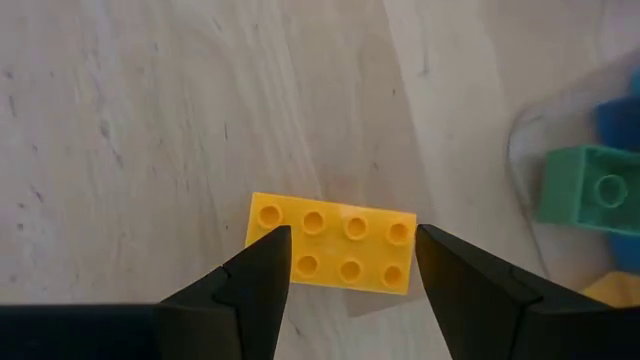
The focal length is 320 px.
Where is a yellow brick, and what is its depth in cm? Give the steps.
Pixel: (354, 240)
Edge pixels: (324, 285), (335, 203)
Span in the image = √((335 − 324)² + (285 − 203)²) = 83 px
Real span ≈ 3.1 cm
Distance from the camera = focal length × real span ÷ span in the image = 320 × 3.1 ÷ 83 = 12.0 cm
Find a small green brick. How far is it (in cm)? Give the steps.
Pixel: (590, 199)
Edge pixels: (587, 227), (600, 146)
Span in the image = √((600 − 587)² + (227 − 146)²) = 82 px
Real span ≈ 3.2 cm
Distance from the camera = focal length × real span ÷ span in the image = 320 × 3.2 ÷ 82 = 12.5 cm
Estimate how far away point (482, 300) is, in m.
0.068
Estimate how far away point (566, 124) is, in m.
0.156
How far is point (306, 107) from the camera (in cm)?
14.6
